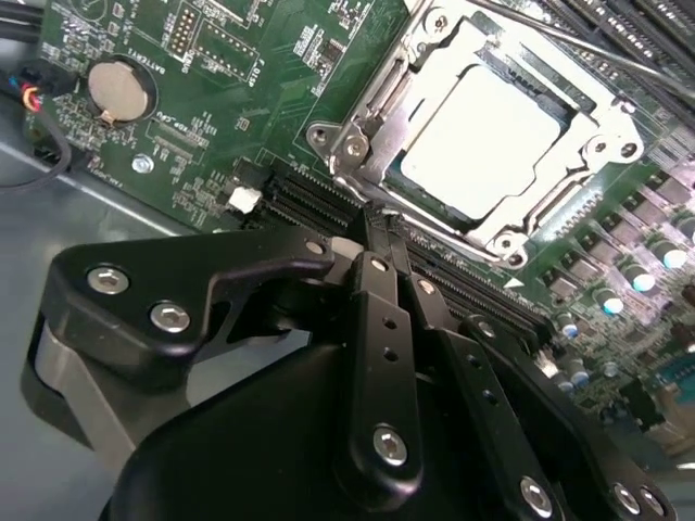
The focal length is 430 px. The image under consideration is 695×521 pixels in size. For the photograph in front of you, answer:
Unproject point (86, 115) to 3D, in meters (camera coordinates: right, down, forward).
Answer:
(-0.095, -0.052, 0.156)

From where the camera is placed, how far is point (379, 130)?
0.145 m

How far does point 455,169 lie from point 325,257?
6.7 centimetres

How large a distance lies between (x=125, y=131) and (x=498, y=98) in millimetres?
132

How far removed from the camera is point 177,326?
6.9 centimetres

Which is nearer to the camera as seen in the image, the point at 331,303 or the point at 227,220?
the point at 331,303

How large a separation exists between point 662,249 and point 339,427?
0.162 metres

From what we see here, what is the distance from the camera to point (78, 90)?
15.1 cm

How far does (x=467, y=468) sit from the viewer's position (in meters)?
0.072

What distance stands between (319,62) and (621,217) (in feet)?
0.408

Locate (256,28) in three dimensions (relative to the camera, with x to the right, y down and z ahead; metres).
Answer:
(-0.028, -0.074, 0.137)

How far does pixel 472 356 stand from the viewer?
0.095 m

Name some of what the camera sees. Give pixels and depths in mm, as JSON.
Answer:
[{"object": "green board", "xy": [217, 107], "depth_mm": 152}, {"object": "closed cpu cover", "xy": [593, 130], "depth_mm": 142}]

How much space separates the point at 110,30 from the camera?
0.460ft

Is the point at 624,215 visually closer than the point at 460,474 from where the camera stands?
No

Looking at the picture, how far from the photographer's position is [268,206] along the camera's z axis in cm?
16.6

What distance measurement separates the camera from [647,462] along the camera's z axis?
7.75 inches

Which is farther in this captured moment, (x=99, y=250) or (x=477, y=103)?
(x=477, y=103)
